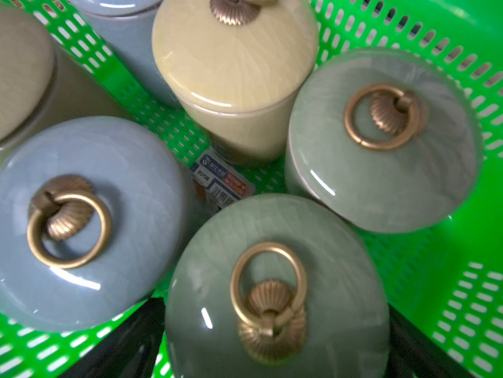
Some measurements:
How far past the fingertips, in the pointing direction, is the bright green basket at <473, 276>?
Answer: Close to 3.8 centimetres.
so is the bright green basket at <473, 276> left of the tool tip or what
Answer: no
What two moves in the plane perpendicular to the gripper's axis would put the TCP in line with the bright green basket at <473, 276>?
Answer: The gripper should go 13.6 centimetres right and 2.2 centimetres down.
